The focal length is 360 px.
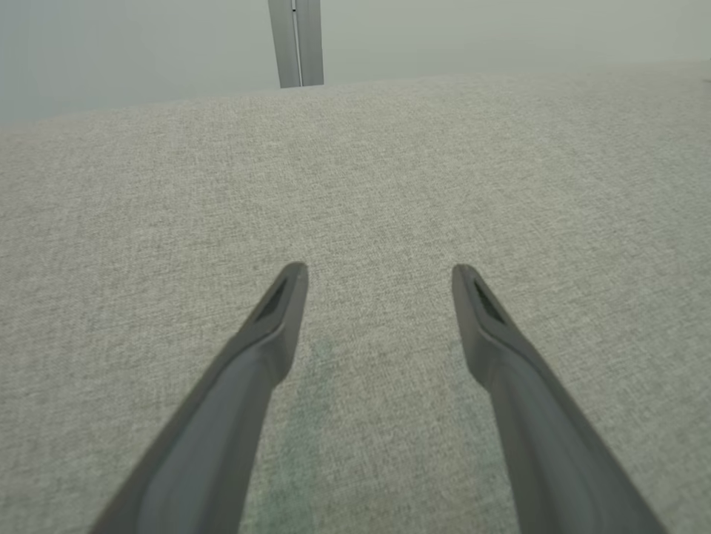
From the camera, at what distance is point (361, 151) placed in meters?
0.21

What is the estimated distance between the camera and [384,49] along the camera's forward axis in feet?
1.88

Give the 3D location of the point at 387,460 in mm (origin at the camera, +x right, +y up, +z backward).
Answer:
(9, -56, -105)

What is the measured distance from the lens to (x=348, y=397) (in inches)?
4.58

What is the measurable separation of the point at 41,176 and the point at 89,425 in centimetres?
16.0

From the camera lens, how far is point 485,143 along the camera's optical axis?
0.22m

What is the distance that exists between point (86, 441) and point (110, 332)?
0.04 metres

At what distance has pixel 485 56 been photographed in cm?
62.7

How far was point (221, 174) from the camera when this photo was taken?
194 mm

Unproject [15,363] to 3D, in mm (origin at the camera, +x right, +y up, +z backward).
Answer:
(-116, -33, -123)

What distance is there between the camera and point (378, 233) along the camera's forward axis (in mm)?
163

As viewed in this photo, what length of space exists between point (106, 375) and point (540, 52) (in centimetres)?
81.2

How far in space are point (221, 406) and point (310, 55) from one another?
1.996ft

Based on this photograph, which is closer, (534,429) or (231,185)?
(534,429)

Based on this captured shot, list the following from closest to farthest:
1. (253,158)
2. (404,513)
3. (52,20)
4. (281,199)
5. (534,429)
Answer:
(534,429), (404,513), (281,199), (253,158), (52,20)

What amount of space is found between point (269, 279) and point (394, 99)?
193 mm

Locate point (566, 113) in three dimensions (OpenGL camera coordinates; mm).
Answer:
(154, 113, -252)

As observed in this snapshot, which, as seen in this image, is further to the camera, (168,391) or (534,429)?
(168,391)

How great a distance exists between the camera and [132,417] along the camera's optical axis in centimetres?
11.1

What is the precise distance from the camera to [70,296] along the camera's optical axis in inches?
5.54

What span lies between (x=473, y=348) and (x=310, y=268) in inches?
3.28

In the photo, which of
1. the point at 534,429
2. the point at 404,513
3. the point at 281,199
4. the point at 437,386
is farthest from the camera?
the point at 281,199
